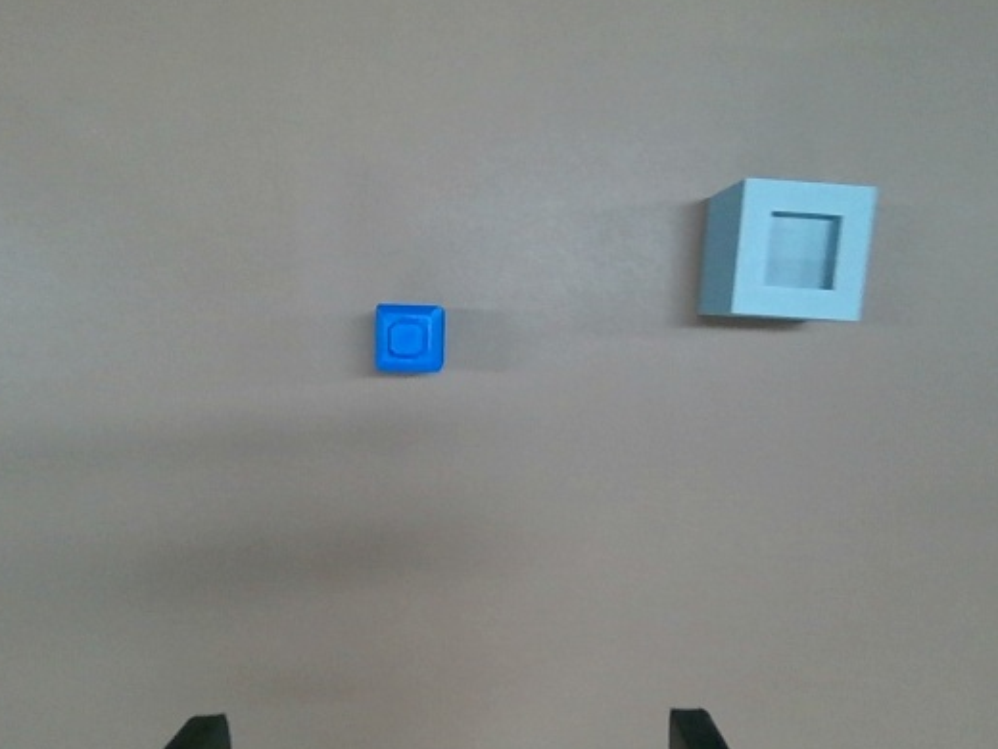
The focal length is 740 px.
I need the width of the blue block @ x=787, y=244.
It measures about 4.5 inches.
